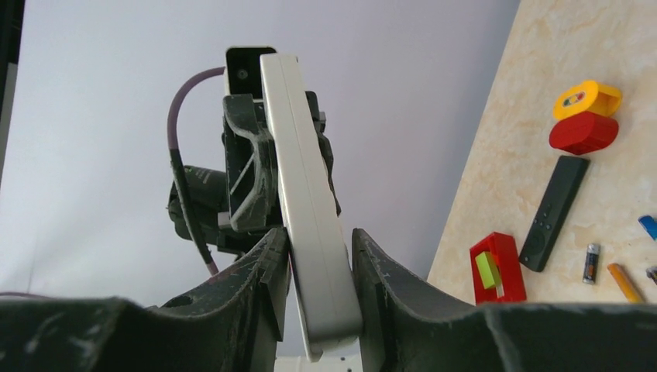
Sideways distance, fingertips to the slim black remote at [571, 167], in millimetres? 301 millimetres to the right
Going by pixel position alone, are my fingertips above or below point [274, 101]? below
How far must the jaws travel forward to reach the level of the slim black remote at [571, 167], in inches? 7.9 inches
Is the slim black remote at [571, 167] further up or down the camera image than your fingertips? up
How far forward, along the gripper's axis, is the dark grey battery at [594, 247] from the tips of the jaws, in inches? 3.9 inches
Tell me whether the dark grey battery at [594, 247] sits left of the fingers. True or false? false
